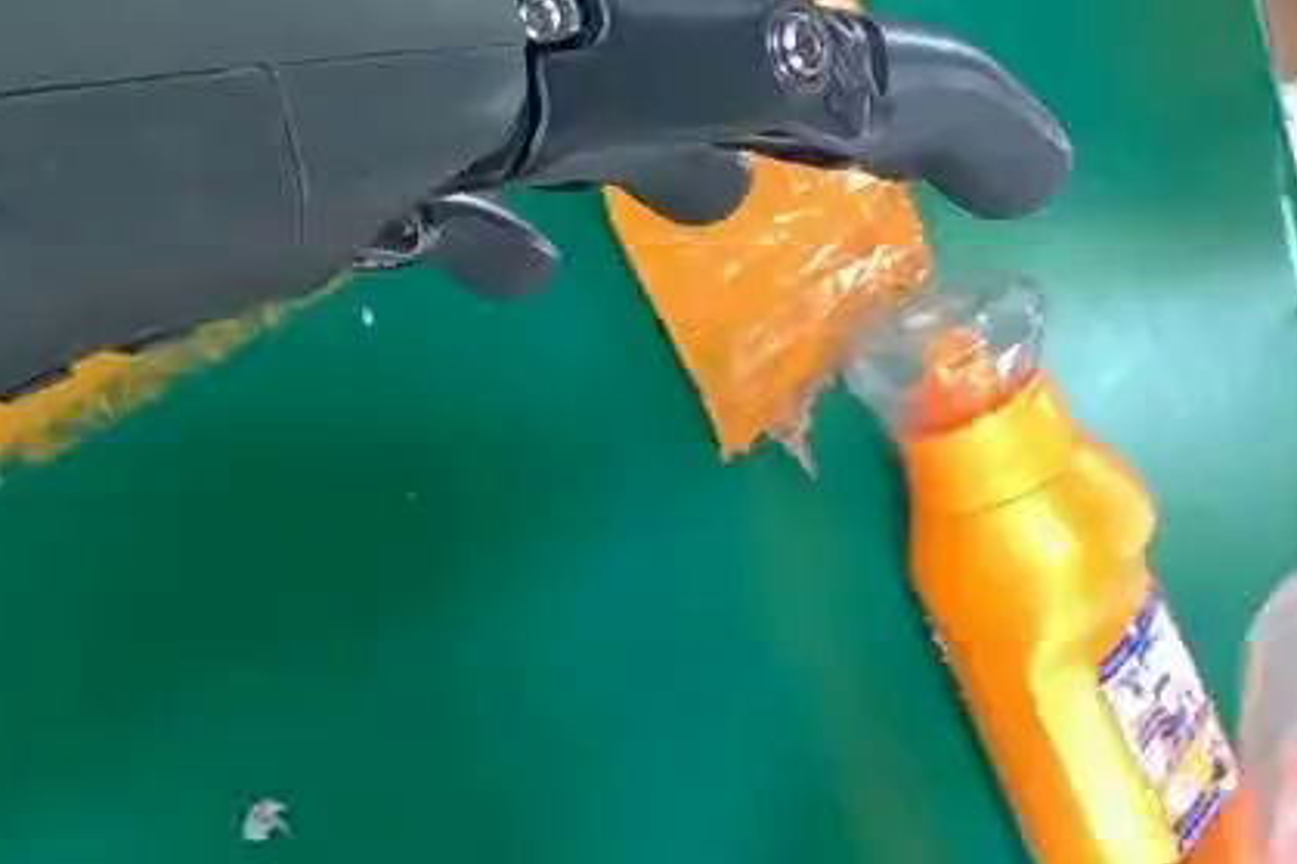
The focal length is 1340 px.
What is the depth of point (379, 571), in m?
0.302
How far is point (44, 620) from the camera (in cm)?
25.0
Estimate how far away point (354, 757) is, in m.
0.294
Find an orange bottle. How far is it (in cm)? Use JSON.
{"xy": [1032, 512], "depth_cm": 38.3}
